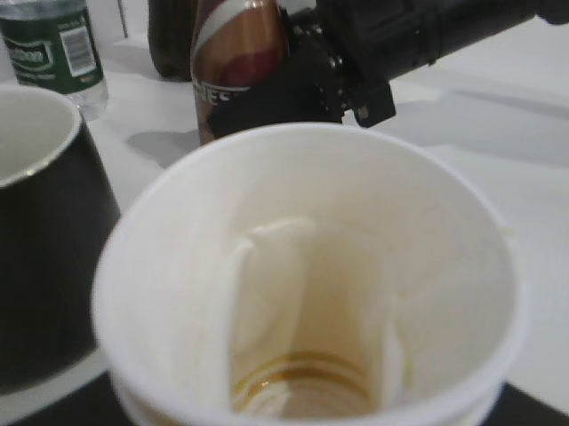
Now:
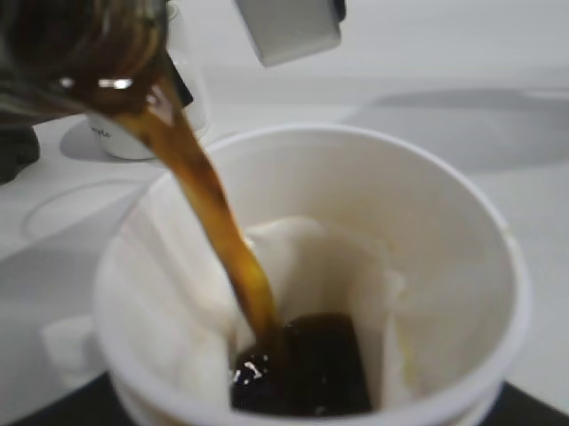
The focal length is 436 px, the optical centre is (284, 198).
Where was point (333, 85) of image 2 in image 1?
[468, 77]
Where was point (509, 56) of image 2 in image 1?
out of view
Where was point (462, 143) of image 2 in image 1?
out of view
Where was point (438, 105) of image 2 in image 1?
[565, 114]
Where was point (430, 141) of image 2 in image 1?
[550, 138]
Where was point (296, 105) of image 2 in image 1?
[431, 83]
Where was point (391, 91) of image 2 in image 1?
[522, 93]
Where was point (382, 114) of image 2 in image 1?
[510, 108]
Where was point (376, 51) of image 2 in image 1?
[516, 60]
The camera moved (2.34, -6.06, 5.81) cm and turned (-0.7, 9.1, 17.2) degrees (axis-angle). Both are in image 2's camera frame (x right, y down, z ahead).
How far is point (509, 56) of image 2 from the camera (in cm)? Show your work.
Same point in image 1: out of view, so can't triangulate
Estimated depth ≈ 39.9 cm
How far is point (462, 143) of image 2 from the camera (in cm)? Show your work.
Same point in image 1: out of view, so can't triangulate
Estimated depth ≈ 30.1 cm
